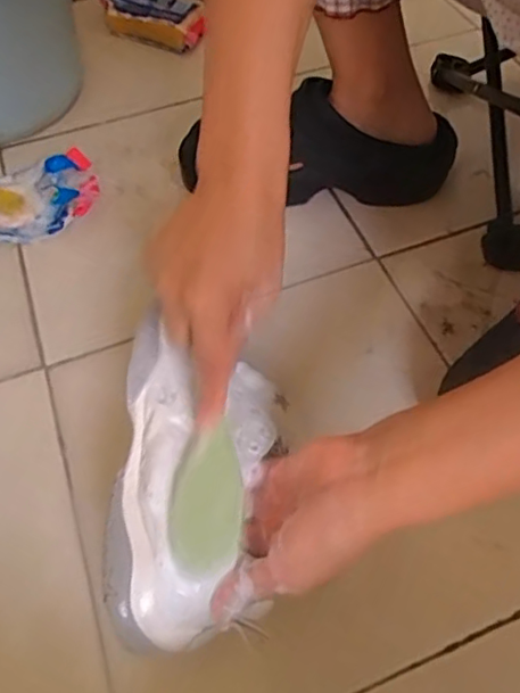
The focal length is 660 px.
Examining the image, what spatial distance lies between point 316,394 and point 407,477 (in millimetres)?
193

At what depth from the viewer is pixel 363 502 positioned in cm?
34.0

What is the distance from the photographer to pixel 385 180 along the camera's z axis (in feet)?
2.07

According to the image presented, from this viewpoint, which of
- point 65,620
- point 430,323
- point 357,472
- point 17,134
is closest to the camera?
point 357,472

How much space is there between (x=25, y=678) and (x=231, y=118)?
0.36 meters

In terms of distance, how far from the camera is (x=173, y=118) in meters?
0.72

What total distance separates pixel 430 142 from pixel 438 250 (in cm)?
10.5

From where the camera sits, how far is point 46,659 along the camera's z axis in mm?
430

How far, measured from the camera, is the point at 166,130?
71.1 centimetres

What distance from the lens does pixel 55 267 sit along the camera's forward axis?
605 mm

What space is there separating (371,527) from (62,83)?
0.59 m

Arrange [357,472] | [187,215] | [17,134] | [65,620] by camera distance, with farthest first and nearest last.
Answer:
[17,134]
[65,620]
[187,215]
[357,472]

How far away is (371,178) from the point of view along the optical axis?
2.068ft

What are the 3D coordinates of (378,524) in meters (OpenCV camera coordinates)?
(0.059, 0.087, 0.336)

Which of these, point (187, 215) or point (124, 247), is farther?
point (124, 247)

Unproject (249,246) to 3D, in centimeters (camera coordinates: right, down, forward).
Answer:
(-0.6, -5.7, 37.2)

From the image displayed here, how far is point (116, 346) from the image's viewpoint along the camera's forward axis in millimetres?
552

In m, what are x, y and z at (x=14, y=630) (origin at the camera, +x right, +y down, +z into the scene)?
(-0.154, 0.177, 0.442)

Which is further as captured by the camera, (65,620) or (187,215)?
(65,620)

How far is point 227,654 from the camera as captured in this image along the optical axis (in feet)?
1.41

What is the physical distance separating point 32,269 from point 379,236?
32.4cm

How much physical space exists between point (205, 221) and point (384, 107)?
0.27m
